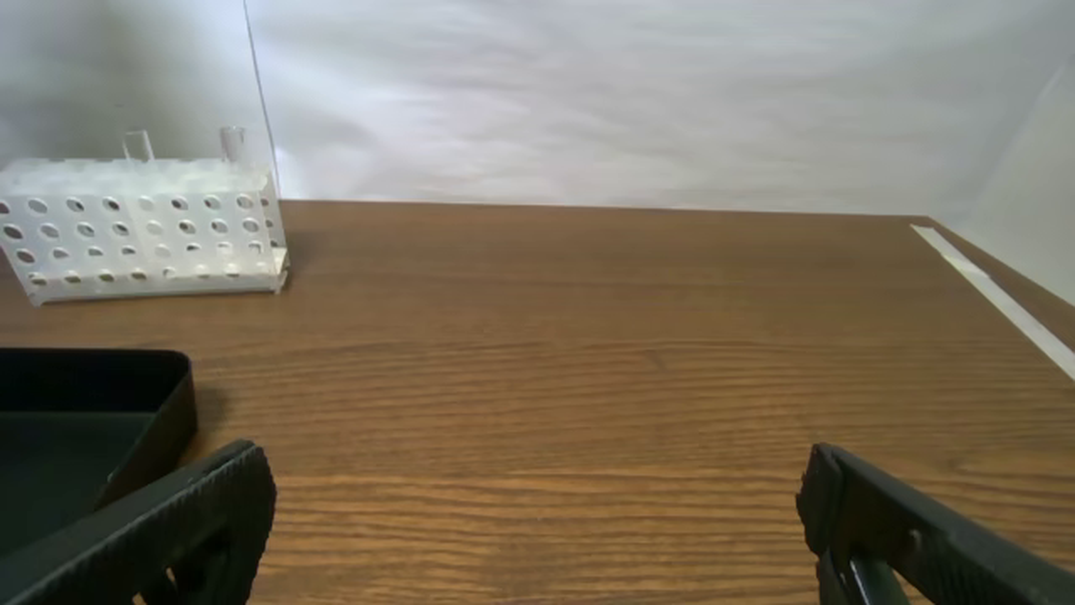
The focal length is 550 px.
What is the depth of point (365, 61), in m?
0.535
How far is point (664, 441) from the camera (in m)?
0.342
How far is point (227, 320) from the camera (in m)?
0.413
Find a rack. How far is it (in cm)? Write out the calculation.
Pixel: (145, 227)
Opposite edges: (139, 160), (146, 295)
Apparent size = √((146 - 139)² + (295 - 160)²) = 135 px
True size ≈ 10.3 cm
Depth = focal length · true size / apparent size = 550 · 10.3 / 135 = 42.0 cm
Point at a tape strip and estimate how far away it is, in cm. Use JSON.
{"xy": [1000, 301], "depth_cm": 52.0}
